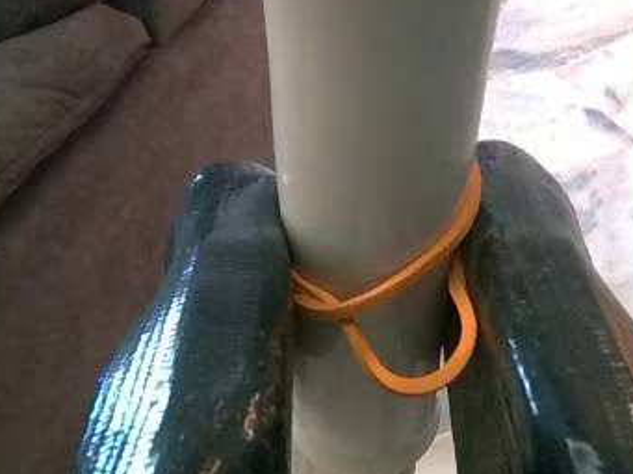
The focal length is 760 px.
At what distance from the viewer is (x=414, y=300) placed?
0.080 metres

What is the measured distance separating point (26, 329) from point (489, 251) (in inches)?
28.03

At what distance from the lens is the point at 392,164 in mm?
68

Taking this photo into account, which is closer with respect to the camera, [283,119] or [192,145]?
[283,119]

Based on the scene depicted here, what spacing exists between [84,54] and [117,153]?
0.358 ft

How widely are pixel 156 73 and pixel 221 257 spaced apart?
2.677 feet

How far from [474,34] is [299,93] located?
1.6 centimetres

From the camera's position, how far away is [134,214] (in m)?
0.832

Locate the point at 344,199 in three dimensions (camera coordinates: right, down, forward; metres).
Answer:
(0.003, -0.004, 0.071)

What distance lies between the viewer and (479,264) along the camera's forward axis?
7.1cm

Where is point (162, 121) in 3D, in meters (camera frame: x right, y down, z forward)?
(-0.175, -0.132, 0.848)

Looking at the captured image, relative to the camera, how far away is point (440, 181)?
2.80 inches

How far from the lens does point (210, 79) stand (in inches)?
35.68

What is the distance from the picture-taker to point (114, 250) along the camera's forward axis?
0.813 meters

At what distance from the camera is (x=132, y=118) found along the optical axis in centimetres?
81.6

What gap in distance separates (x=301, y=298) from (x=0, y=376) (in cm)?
69.5

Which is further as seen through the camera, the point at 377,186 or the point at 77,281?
the point at 77,281

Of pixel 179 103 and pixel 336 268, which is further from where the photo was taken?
pixel 179 103

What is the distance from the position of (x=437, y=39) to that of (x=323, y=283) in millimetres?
29

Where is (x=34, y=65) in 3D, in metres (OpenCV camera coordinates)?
(-0.288, -0.174, 0.752)

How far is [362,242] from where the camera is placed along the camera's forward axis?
0.074 m
